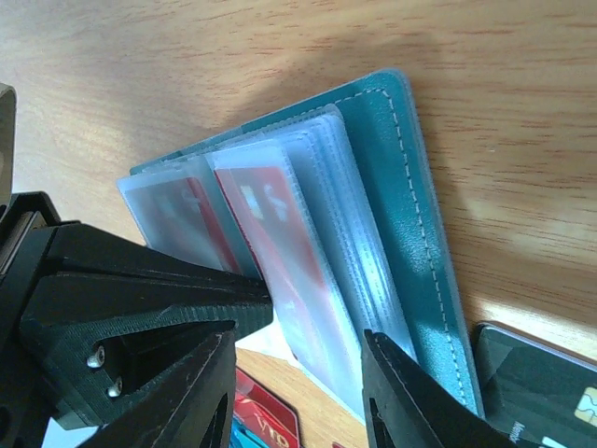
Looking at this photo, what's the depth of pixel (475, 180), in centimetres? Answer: 7.9
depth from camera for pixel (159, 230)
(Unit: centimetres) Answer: 17.2
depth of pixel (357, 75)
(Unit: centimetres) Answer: 8.8
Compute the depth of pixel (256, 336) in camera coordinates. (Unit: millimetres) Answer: 172
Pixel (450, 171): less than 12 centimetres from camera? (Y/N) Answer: Y
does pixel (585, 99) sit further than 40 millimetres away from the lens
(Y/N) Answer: Y
